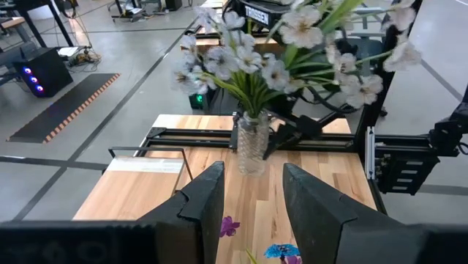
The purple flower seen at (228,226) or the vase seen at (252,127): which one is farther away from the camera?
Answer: The purple flower
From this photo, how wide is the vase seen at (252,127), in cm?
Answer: 5.2 centimeters
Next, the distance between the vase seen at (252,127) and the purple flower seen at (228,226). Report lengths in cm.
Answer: 33.7 centimeters
